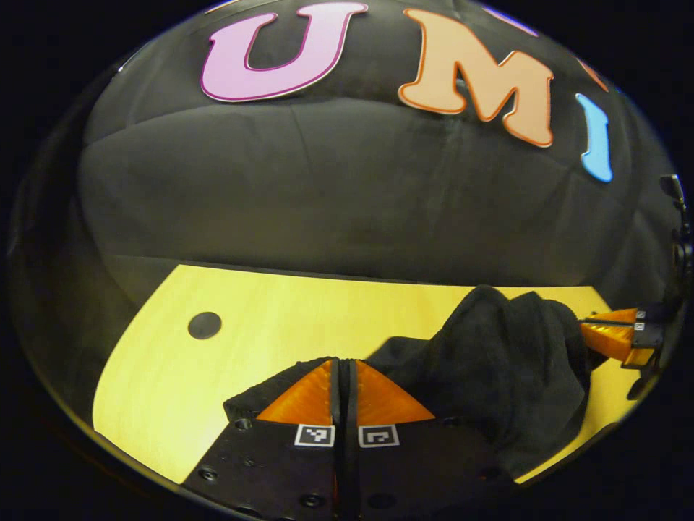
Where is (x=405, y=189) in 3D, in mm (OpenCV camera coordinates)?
(93, -128, 343)

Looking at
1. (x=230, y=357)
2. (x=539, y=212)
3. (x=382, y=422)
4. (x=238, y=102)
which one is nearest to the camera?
(x=382, y=422)

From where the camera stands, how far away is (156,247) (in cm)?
37.3

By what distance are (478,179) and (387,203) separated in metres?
0.170

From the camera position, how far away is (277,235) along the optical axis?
387 mm

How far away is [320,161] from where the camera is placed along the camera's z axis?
32.2 cm

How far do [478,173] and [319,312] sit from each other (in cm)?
35.8

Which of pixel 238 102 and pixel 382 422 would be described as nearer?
pixel 382 422

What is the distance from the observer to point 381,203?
35.8cm

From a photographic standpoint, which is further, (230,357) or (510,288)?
(510,288)

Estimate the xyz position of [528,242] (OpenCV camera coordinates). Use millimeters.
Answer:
(390, -45, 378)

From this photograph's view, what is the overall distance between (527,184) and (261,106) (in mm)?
491

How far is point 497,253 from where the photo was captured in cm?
39.9

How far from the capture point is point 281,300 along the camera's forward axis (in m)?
0.314

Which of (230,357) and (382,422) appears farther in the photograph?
(230,357)

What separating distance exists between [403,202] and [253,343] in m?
0.321

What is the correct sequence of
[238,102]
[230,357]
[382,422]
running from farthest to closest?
1. [238,102]
2. [230,357]
3. [382,422]

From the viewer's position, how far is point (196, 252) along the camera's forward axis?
39.3 cm

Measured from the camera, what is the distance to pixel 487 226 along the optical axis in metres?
0.368

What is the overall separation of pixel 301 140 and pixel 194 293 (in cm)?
32.0

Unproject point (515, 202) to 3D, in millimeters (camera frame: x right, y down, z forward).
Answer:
(319, -125, 335)

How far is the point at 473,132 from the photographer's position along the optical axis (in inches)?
10.84

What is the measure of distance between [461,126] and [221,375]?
1.659 ft
